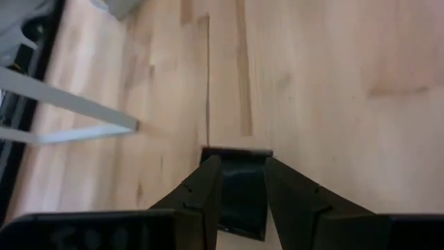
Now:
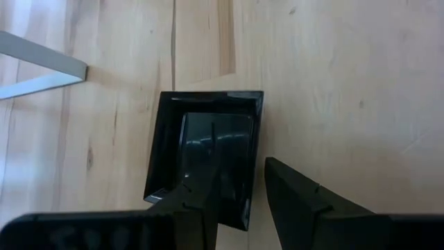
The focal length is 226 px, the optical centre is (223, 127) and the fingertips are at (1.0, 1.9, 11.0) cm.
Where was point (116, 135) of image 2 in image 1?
[162, 175]
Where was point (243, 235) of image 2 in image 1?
[260, 247]
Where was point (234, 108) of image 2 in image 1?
[252, 160]
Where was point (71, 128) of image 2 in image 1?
[123, 167]
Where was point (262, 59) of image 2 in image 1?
[271, 128]
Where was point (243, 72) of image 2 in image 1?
[258, 135]
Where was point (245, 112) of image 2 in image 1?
[260, 163]
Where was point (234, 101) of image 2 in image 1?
[252, 156]
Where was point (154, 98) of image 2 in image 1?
[192, 149]
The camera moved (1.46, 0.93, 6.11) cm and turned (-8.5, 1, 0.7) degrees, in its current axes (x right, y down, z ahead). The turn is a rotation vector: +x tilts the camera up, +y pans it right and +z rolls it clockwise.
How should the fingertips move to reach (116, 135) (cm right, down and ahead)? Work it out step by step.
Match in image 1: (162, 175)
Lens distortion: small
With the camera's turn undone = (162, 175) rotated by (8.5, -1, -0.7) degrees = (159, 142)
Shift in x = 159 − 116 = 43 px
Pixels from centre = 159 − 223 = -64 px
Depth = (focal length × move right − pixels from centre × move ahead) / shift = (226 × 1.46 − (-64) × 6.11) / 43 = (329.96 − (-391.04)) / 43 = 721 / 43 = 16.8 cm
Right of the camera = (x − centre x) × depth / focal length = (116 − 223) × 16.8 / 226 = -8.0 cm
Down from the camera = (y − centre y) × depth / focal length = (135 − 127) × 16.8 / 226 = 0.6 cm
Offset = (right, down, depth) − fingertips = (-8.0, 0.6, 16.8) − (1.0, 1.9, 11.0) = (-9.0, -1.3, 5.8) cm
Would the fingertips close on that exact spot? no
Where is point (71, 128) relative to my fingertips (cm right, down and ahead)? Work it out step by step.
Match in image 1: (123, 167)
Lens distortion: small
With the camera's turn undone = (123, 167) rotated by (8.5, -1, -0.7) degrees = (120, 134)
Shift in x = 120 − 71 = 49 px
Pixels from centre = 120 − 223 = -103 px
Depth = (focal length × move right − pixels from centre × move ahead) / shift = (226 × 1.46 − (-103) × 6.11) / 49 = (329.96 − (-629.33)) / 49 = 959.29 / 49 = 19.6 cm
Right of the camera ≈ -13.4 cm
Down from the camera ≈ 0.1 cm
Offset = (right, down, depth) − fingertips = (-13.4, 0.1, 19.6) − (1.0, 1.9, 11.0) = (-14.4, -1.8, 8.6) cm
Would the fingertips close on that exact spot? no
